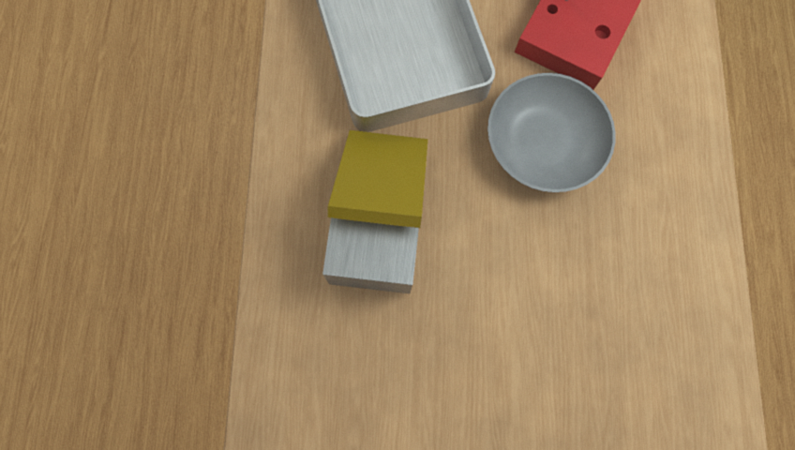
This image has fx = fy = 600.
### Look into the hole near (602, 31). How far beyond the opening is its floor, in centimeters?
1.2 centimeters.

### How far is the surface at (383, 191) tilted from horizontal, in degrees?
37°.

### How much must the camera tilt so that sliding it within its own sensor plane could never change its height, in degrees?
14°.

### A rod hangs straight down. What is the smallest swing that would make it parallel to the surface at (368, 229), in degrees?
90°.

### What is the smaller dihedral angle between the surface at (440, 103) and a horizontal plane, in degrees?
90°.

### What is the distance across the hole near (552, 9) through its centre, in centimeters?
1.3 centimeters.

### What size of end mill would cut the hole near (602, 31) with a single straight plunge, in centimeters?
1.8 centimeters.

